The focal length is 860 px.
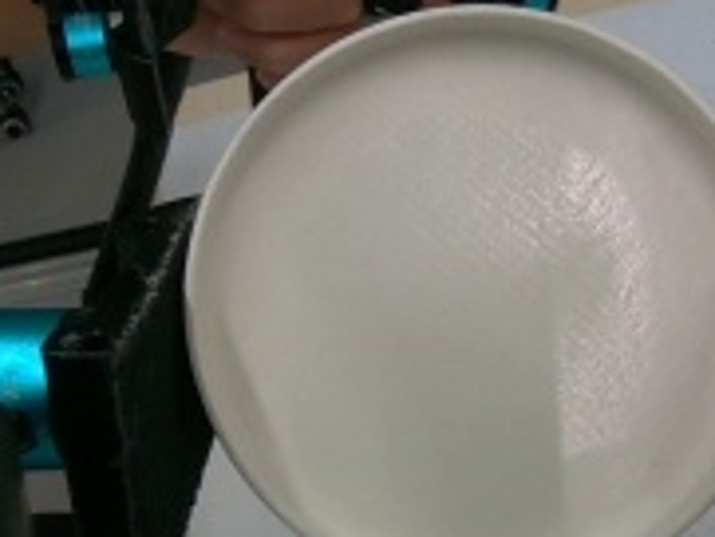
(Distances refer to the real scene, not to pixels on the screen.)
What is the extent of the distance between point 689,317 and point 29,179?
1895 millimetres

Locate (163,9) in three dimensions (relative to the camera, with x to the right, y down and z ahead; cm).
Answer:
(-5.2, -7.0, 23.7)

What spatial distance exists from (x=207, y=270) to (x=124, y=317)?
1.5 cm

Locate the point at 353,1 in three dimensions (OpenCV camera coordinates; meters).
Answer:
(-0.001, -0.086, 0.281)

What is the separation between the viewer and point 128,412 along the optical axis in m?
0.080

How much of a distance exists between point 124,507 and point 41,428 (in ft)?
0.039

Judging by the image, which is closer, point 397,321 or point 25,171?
point 397,321

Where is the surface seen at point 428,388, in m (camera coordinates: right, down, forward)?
(0.008, 0.013, 0.095)

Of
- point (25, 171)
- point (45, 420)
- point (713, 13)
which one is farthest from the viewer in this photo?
point (25, 171)

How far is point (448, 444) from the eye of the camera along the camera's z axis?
0.094 meters

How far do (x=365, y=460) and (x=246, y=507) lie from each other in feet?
0.842

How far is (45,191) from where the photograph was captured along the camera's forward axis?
1794mm

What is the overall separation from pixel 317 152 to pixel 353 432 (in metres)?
0.032

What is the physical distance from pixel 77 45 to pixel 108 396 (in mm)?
152

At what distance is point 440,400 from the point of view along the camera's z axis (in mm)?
94

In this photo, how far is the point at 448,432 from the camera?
0.308 feet

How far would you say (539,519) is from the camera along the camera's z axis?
9.1cm

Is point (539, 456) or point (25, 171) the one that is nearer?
point (539, 456)

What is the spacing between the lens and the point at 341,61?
0.099 m

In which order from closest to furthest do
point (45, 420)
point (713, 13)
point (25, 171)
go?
point (45, 420)
point (713, 13)
point (25, 171)

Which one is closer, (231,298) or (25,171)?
(231,298)

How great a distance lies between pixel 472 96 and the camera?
0.320 ft

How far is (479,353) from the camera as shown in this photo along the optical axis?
0.095 metres
